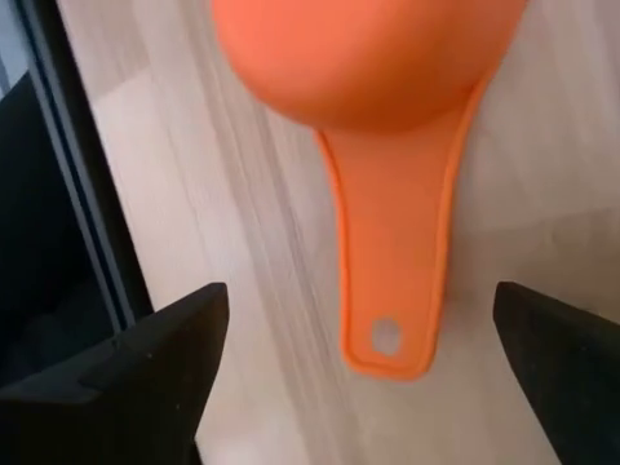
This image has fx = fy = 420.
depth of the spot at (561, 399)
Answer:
Somewhere near 3.1 inches.
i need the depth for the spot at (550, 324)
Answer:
3.2 inches.
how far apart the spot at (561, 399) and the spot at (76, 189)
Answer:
Roughly 8.1 inches.
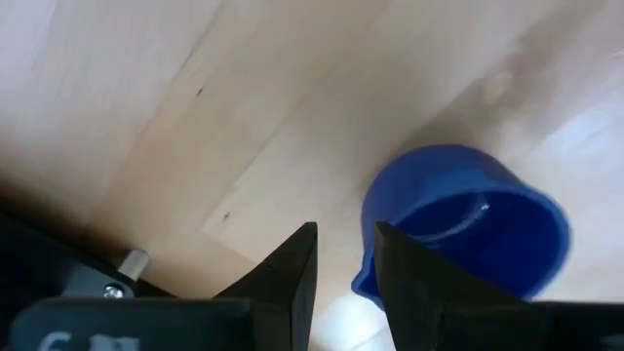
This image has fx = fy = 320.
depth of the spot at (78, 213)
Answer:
Somewhere near 7.1 inches.
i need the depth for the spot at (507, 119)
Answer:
6.4 inches.
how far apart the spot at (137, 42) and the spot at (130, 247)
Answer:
Roughly 4.8 inches.
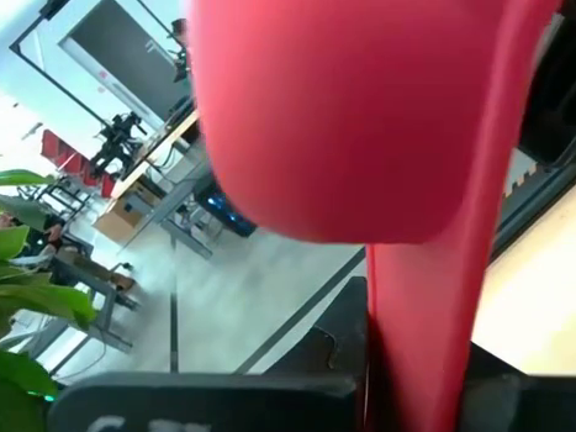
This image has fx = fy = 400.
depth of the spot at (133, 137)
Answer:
Somewhere near 137.9 inches.
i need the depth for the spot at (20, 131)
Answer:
142.0 inches.
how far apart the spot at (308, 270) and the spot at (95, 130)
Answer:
Roughly 99.4 inches.
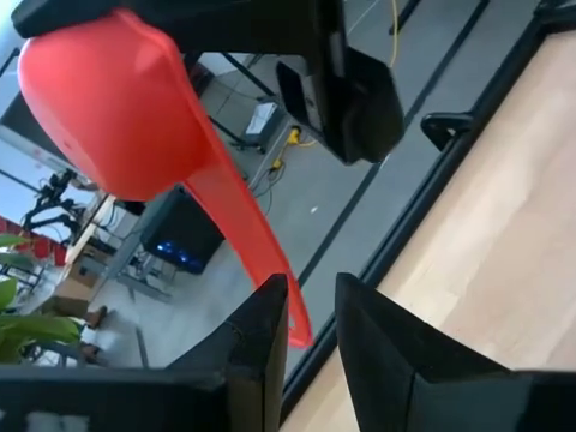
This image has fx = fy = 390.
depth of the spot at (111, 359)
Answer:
Somewhere near 132.3 inches.
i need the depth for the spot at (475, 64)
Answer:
74.6 inches.
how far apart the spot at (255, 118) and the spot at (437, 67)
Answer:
Roughly 63.1 inches.
